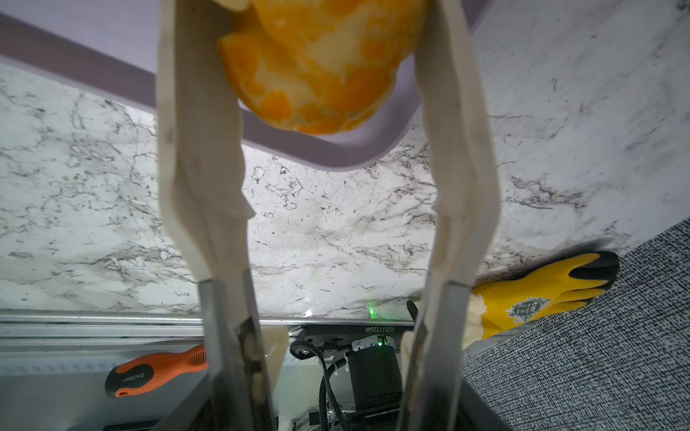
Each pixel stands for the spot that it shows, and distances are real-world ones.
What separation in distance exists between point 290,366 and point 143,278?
25.7cm

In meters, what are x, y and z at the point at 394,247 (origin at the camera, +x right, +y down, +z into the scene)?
(0.051, 0.032, 0.205)

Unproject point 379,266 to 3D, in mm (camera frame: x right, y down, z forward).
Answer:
(41, 51, 222)

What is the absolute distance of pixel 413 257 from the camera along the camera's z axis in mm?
219

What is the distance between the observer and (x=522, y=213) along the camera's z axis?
20.2 centimetres

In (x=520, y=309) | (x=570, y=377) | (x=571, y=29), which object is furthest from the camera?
(x=570, y=377)

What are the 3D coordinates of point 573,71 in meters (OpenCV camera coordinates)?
(0.125, -0.066, 0.126)

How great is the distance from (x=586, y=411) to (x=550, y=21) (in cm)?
49.7

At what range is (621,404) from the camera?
317 mm

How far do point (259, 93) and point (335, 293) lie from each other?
8.21 inches

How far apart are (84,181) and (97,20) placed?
0.262 feet

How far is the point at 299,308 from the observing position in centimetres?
25.1

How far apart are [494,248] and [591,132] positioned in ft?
0.368

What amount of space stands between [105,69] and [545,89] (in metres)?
0.204

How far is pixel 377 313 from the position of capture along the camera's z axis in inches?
11.40

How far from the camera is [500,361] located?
45.8 centimetres

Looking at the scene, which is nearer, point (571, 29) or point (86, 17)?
point (86, 17)

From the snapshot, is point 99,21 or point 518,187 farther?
point 518,187

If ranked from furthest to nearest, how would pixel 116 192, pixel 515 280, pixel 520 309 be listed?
pixel 515 280
pixel 520 309
pixel 116 192

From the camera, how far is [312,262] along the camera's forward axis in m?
0.202

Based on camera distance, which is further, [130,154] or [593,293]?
[593,293]

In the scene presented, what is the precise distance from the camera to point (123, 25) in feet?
0.280

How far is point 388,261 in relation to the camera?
0.716 ft
